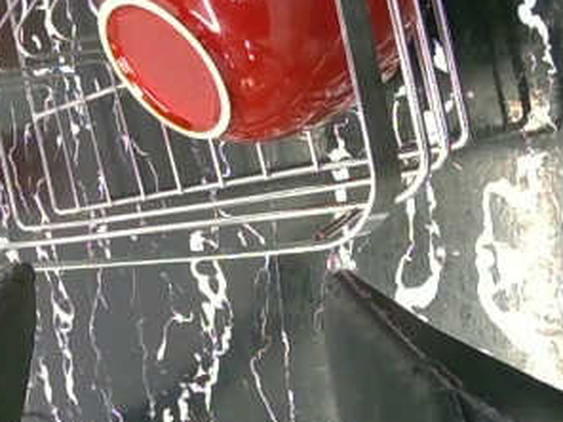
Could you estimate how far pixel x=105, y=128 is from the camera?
17.8 in

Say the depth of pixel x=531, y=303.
12.1 in

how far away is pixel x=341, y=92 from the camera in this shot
9.5 in

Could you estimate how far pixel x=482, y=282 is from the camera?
12.5 in

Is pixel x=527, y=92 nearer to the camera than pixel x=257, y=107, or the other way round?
pixel x=257, y=107

